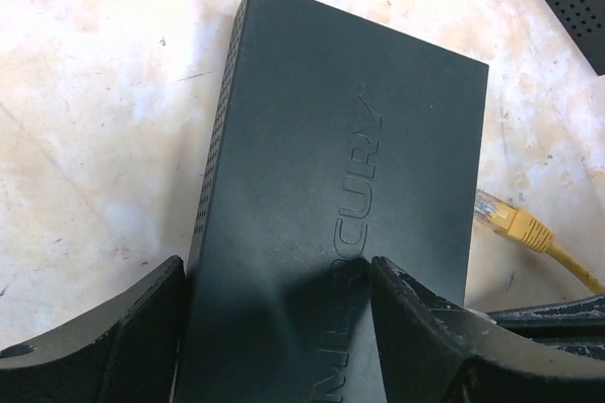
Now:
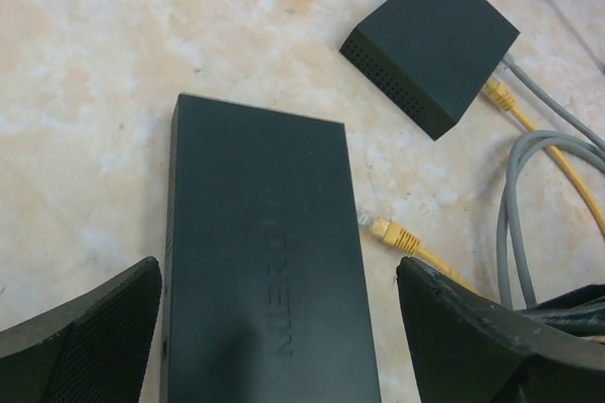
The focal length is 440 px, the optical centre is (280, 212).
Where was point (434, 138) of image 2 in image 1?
[601, 72]
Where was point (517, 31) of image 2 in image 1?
out of view
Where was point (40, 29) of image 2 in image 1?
out of view
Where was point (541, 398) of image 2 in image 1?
on the gripper
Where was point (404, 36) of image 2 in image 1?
out of view
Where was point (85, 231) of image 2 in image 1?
[112, 208]
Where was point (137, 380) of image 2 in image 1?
on the gripper
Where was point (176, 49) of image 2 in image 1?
out of view
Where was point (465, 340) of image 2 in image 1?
on the gripper
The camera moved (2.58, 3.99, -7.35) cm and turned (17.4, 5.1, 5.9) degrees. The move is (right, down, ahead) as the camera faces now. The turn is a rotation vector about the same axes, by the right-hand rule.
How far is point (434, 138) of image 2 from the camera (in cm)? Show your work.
Match in image 1: (601, 72)
Lens distortion: small
Corrected for the turn = (601, 72) rotated by (-17.4, -5.1, -5.9) degrees = (522, 187)
Parallax in x = 522 − 434 = 88 px
Pixels from centre = 522 − 280 = 242 px
Depth = (focal length × move right − pixels from centre × move ahead) / parallax = (440 × 2.58 − 242 × (-7.35)) / 88 = (1135.2 − (-1778.7)) / 88 = 2913.9 / 88 = 33.1 cm
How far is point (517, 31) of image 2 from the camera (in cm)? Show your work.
Match in image 1: out of view, so can't triangulate
Estimated depth ≈ 38.6 cm
